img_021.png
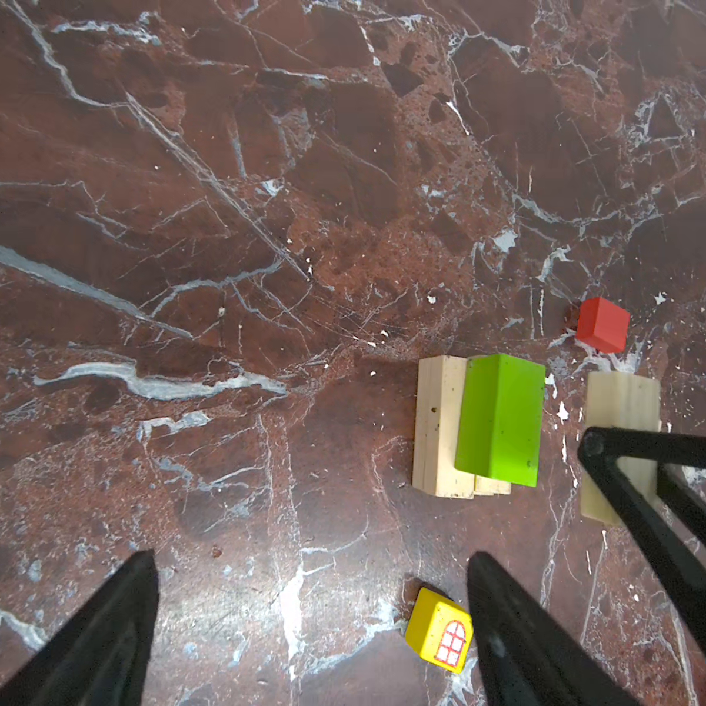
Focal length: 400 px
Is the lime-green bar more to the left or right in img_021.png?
Right

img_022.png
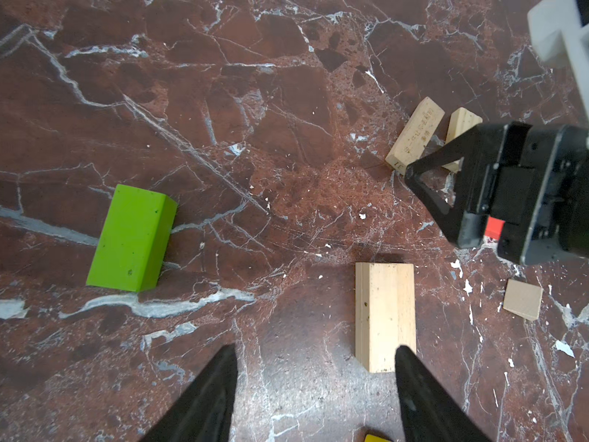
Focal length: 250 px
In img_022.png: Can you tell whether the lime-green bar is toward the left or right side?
Left

